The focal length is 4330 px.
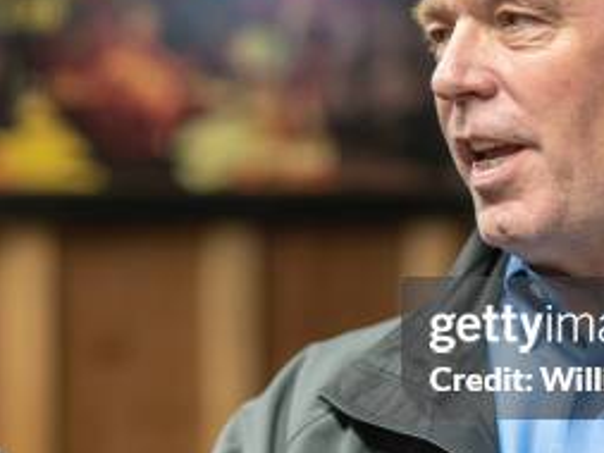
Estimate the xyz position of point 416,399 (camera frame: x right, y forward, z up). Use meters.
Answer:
(0.09, 3.52, -0.14)

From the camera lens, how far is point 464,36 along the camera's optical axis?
3574mm

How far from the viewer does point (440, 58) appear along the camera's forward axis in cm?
364

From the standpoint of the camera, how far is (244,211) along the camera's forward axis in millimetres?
6836

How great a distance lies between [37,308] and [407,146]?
779 millimetres

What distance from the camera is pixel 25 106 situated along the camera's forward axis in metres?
6.60

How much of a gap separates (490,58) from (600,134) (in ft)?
0.39

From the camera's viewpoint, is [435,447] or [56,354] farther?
[56,354]

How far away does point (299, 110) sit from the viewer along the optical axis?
6.94 metres

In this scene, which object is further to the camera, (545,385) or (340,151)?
(340,151)

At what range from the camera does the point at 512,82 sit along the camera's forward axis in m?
3.53

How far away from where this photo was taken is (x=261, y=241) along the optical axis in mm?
6930

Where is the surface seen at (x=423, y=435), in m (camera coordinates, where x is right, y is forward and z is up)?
(0.10, 3.42, -0.16)

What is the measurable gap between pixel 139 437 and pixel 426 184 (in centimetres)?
66

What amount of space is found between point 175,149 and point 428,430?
3386 millimetres

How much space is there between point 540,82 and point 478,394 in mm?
260

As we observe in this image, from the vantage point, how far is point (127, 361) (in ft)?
22.4

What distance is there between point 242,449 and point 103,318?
10.2 ft

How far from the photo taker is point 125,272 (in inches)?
267

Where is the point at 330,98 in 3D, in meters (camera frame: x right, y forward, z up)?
(0.05, 6.98, 0.21)
